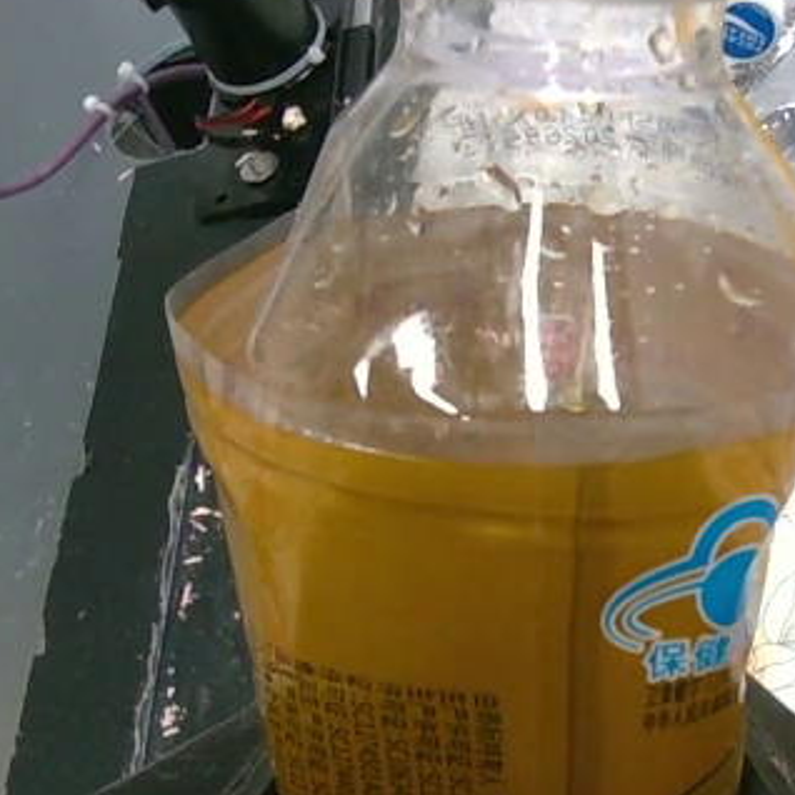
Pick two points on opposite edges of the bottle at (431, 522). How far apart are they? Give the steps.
Real span ~ 4.3 cm
Edges: (226, 522), (773, 522)
Span in the image = 773 - 226 = 547 px
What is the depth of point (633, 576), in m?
0.070
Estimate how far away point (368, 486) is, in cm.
6.7
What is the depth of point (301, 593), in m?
0.075
